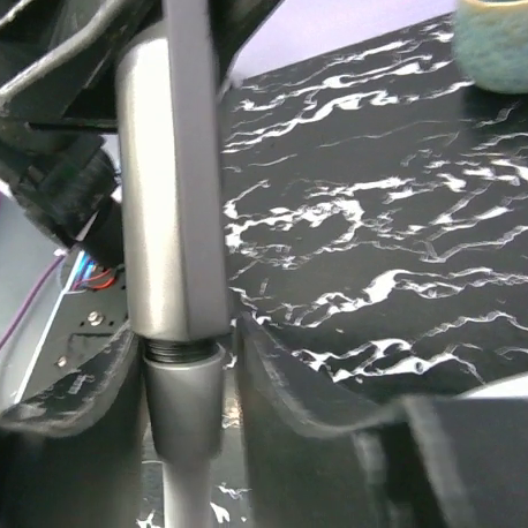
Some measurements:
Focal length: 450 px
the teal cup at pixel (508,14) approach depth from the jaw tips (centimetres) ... 24.1
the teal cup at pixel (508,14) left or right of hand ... right
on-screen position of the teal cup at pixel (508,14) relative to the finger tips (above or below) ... above
